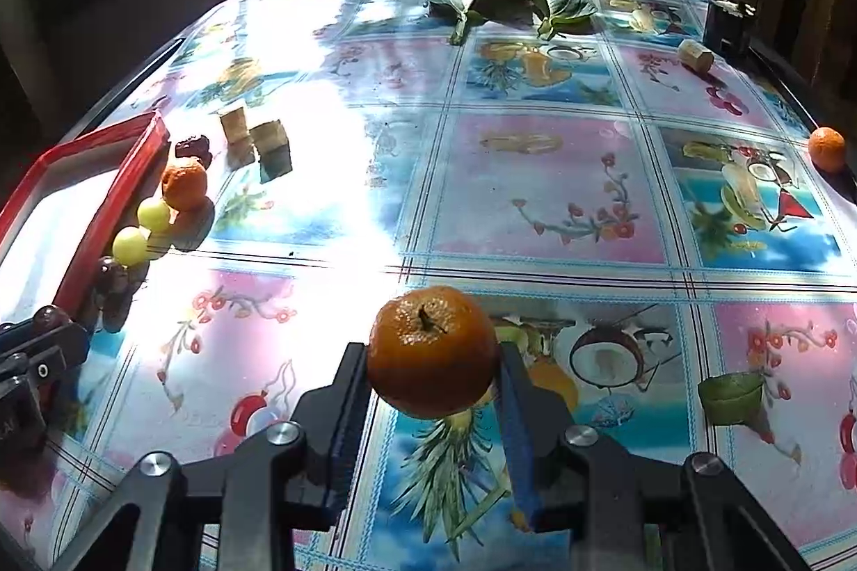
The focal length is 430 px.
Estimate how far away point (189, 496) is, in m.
0.058
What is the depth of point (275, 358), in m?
0.189
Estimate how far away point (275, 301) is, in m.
0.211
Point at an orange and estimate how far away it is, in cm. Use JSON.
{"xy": [431, 346], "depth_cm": 9.9}
